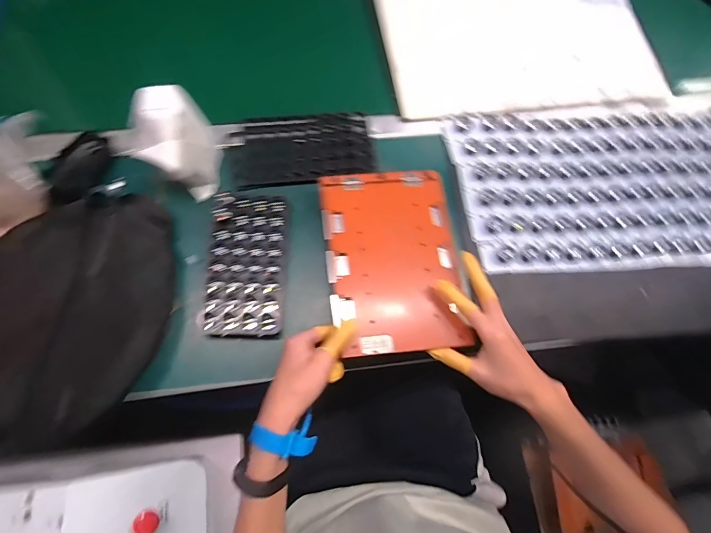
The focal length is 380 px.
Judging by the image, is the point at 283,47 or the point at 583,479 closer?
the point at 583,479

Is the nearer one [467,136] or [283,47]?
[467,136]

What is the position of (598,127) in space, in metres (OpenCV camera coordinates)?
(0.391, -0.224, 0.621)

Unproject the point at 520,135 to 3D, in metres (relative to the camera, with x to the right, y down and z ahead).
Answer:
(0.261, -0.208, 0.606)

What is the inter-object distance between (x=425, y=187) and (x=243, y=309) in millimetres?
295

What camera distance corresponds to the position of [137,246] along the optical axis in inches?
18.56

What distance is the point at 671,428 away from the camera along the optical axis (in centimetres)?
120.5

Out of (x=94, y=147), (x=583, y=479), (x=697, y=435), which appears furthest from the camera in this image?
(x=697, y=435)

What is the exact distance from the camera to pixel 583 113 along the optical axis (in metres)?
0.64

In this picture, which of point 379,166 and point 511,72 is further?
point 511,72

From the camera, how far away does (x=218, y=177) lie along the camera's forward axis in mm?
543

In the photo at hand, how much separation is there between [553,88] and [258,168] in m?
0.72

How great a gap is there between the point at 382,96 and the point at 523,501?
0.94 metres

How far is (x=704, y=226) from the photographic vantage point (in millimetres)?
578

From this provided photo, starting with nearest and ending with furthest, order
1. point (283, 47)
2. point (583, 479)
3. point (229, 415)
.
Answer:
point (583, 479) → point (229, 415) → point (283, 47)

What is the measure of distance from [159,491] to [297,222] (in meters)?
0.40

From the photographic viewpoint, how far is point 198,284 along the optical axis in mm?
500

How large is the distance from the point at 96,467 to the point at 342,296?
0.46 m

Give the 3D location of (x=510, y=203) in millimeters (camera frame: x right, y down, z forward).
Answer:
(227, -92, 559)

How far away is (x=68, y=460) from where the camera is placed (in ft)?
1.76

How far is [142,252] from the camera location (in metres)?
0.47

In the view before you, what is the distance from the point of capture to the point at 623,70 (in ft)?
2.48

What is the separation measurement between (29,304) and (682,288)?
850 millimetres
